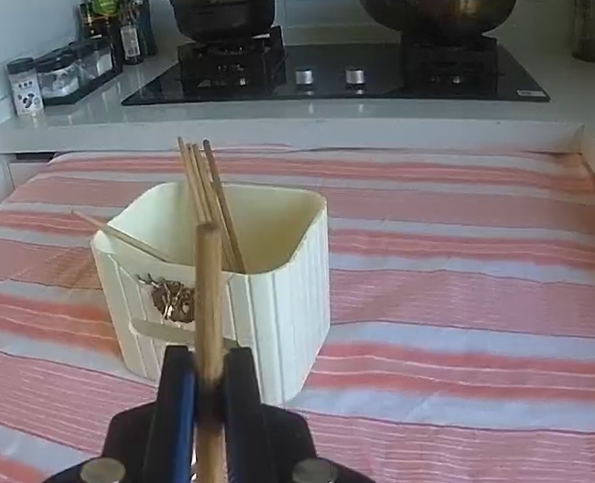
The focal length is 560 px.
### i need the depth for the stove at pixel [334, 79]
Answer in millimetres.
Estimated at 973 mm.

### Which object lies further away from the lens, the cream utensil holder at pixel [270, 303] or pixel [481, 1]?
Pixel [481, 1].

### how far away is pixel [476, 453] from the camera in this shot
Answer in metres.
I'd estimate 0.369 m.

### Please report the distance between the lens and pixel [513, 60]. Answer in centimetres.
I'd say 105.9 cm.

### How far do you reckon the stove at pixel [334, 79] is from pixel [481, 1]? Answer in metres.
Best guess: 0.304 m.

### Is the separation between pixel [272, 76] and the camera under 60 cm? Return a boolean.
false

